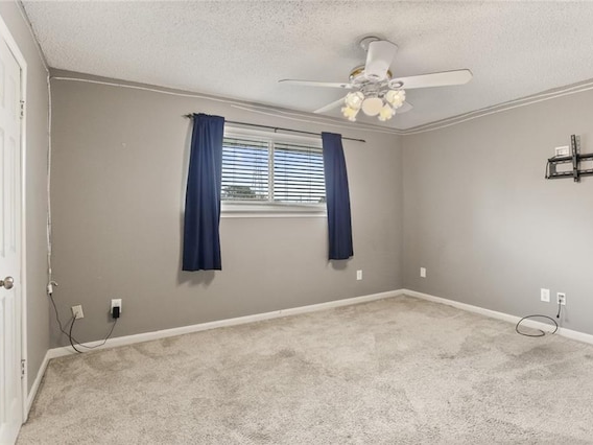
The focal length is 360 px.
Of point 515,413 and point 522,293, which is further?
point 522,293

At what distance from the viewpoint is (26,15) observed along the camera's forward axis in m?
2.17

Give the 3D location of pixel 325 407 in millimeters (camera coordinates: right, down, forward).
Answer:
(171, 1097, 2111)

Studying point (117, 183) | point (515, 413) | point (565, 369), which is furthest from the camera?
point (117, 183)

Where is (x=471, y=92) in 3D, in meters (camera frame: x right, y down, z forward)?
(1.71, -1.27, 3.44)

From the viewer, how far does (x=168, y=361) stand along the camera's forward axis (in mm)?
2793

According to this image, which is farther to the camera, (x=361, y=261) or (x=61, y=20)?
(x=361, y=261)

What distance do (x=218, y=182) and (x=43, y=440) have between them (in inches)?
92.1

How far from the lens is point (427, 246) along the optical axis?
15.3 feet

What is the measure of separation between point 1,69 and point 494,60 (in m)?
3.12

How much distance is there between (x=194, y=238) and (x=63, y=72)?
1.72 m

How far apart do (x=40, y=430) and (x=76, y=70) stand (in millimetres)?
2612

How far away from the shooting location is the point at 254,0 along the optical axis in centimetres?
201

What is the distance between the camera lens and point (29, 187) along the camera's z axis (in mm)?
2258

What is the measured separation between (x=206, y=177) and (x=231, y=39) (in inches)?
53.7

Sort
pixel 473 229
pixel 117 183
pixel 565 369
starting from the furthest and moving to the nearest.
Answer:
pixel 473 229, pixel 117 183, pixel 565 369

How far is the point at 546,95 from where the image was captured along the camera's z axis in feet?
11.1

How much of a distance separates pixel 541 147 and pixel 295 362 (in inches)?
122

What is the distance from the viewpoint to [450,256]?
172 inches

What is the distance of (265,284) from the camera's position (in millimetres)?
3913

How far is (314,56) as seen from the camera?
8.87 ft

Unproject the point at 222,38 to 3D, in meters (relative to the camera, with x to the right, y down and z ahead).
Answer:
(-0.50, -1.25, 2.44)
